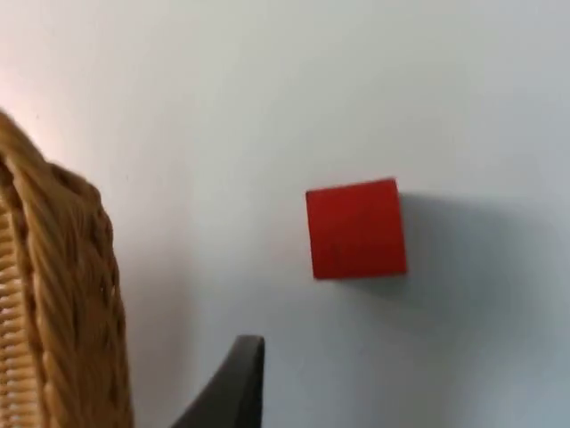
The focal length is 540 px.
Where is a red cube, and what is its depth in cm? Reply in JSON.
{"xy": [356, 228], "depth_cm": 28.5}
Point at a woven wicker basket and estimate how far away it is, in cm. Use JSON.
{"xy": [53, 303], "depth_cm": 19.7}
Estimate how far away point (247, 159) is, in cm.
35.8
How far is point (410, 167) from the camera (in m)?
0.33
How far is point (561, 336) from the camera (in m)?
0.30
